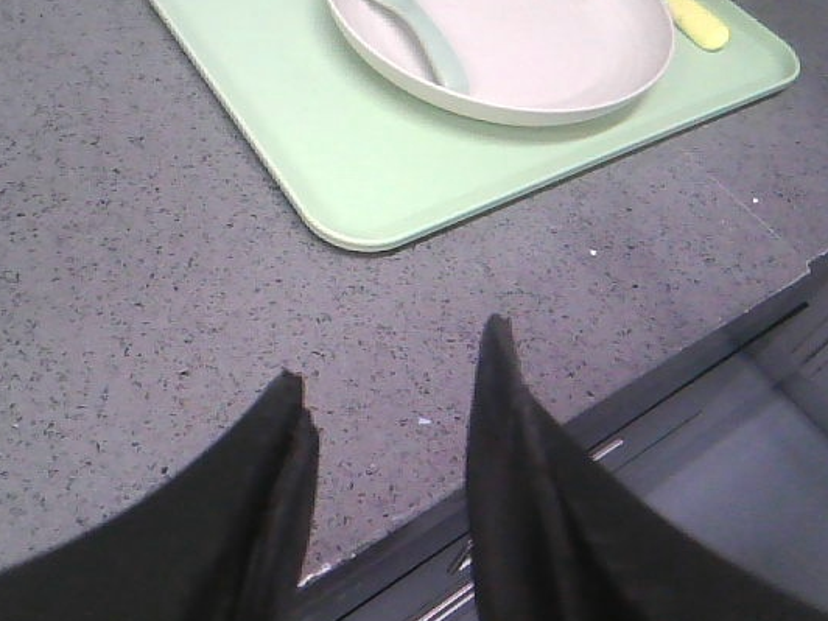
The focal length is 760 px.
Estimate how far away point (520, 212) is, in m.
0.404
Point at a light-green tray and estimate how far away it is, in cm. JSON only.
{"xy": [378, 167], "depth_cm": 40.5}
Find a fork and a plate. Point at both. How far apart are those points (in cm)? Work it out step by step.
Fork: pixel (704, 27), depth ≈ 53.7 cm
Plate: pixel (557, 30), depth ≈ 50.9 cm
Difference in the image plane ≈ 10.8 cm
Depth difference = 53.7 - 50.9 = 2.8 cm
Distance = sqrt(difference in the image plane^2 + depth difference^2) = sqrt(10.8^2 + 2.8^2) = 11.2 cm
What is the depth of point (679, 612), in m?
0.064
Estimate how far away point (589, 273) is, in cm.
38.6
